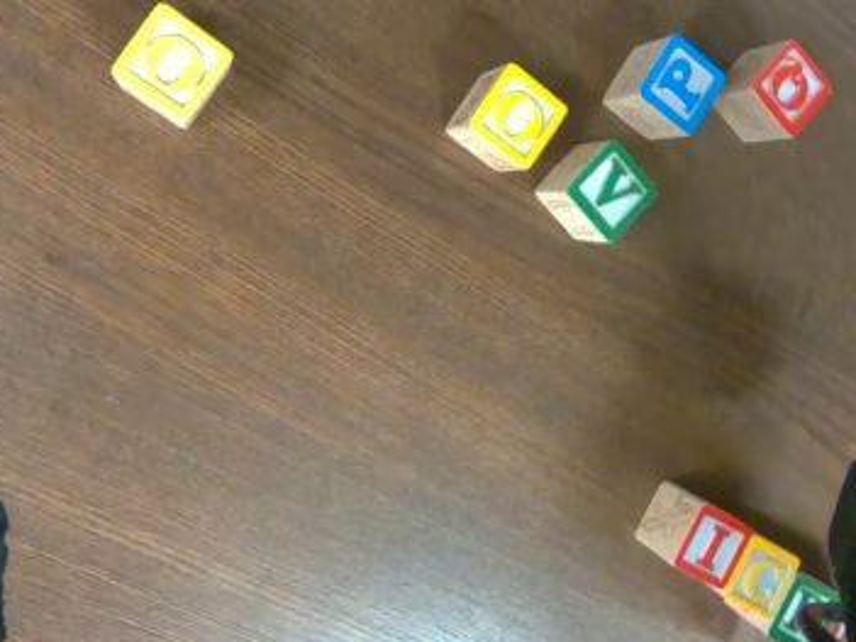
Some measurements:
forward gripper travel left to the word near column 732, row 555 ... 174 mm
Wrist-cam up/down from the gripper's centerline toward the word near column 732, row 555 ... Down
required lateral move for the word near column 732, row 555 ... Right
